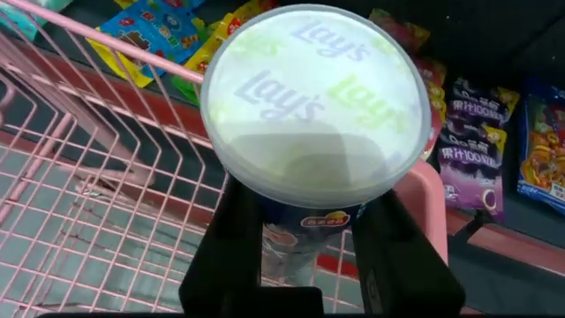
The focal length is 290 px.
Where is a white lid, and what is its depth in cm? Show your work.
Location: (314, 107)
Edges: (236, 31), (391, 186)
Apparent span = √((391 - 236)² + (186 - 31)²) = 219 px
Physical span ≈ 6.1 cm
Distance = focal length × physical span / apparent span = 290 × 6.1 / 219 = 8.1 cm
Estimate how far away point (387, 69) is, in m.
0.082
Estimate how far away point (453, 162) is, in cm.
43.3
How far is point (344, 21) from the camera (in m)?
0.089
